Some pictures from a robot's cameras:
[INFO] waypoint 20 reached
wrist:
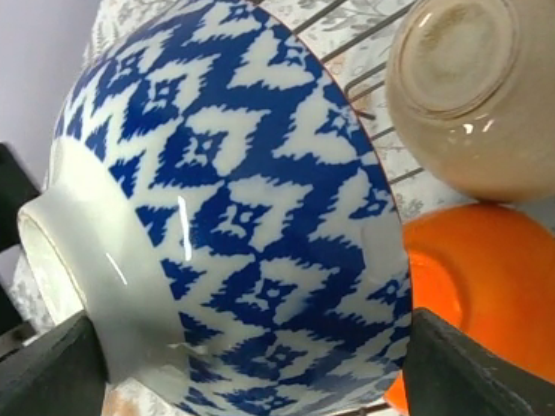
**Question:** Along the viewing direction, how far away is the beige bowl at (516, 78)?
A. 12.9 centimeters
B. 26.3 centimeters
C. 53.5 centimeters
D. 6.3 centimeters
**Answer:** B

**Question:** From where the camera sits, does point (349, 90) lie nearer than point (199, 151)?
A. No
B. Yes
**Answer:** A

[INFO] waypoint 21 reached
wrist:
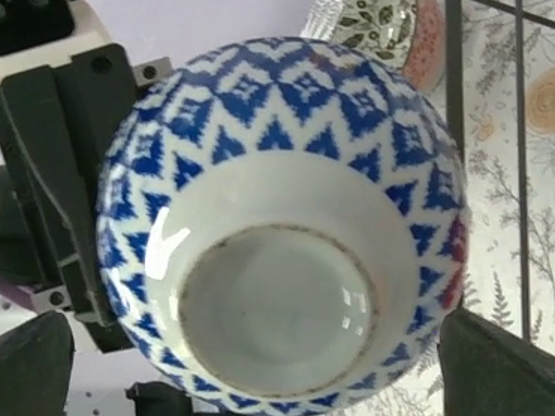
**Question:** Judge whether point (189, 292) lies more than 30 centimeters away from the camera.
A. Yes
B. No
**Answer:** B

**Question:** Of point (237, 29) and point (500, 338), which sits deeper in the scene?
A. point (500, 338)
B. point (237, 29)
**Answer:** B

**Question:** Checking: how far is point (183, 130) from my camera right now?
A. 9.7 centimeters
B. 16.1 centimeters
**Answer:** B

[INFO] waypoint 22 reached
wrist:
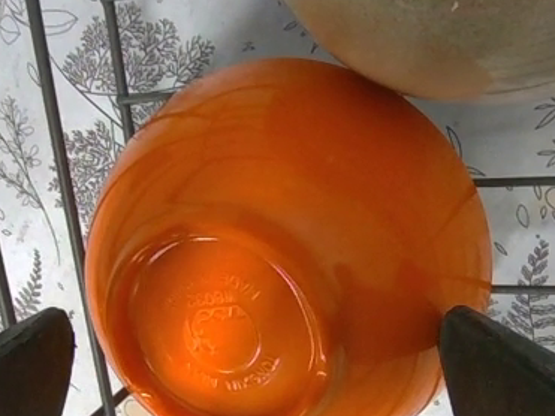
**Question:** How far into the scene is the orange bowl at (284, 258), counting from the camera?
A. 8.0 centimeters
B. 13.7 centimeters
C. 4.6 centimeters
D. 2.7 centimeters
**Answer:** B

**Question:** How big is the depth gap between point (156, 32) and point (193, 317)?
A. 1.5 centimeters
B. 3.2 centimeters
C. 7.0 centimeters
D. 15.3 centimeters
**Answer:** C

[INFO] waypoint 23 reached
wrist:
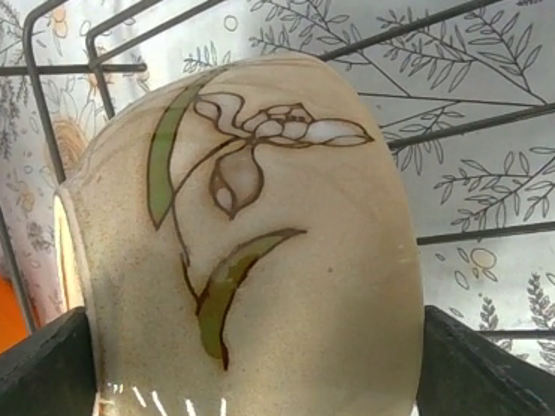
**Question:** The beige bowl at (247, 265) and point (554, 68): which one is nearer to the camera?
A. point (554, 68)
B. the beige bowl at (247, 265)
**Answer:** B

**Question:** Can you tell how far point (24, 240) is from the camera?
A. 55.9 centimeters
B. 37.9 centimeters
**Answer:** B

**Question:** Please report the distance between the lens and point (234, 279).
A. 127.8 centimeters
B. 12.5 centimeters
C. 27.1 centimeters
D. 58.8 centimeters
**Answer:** B

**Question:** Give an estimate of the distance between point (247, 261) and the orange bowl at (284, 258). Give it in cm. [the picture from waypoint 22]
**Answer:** 0.8 centimeters.

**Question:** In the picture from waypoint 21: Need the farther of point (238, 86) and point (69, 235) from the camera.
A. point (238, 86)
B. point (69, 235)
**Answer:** B

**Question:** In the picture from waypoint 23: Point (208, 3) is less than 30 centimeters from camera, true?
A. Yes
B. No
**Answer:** A

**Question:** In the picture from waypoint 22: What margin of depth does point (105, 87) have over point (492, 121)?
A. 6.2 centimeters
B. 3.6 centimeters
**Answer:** B

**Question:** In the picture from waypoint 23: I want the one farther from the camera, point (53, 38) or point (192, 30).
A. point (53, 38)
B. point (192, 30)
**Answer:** A

